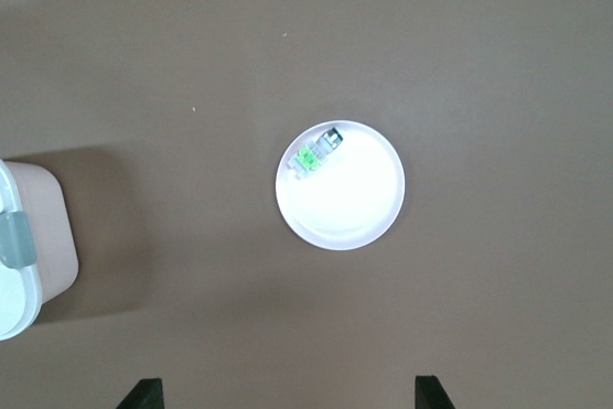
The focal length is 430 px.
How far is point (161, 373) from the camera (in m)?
0.677
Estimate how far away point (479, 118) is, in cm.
60.8
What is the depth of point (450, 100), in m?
0.606
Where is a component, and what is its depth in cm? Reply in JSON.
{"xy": [318, 152], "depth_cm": 59.4}
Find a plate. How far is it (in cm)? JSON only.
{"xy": [348, 201], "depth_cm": 62.9}
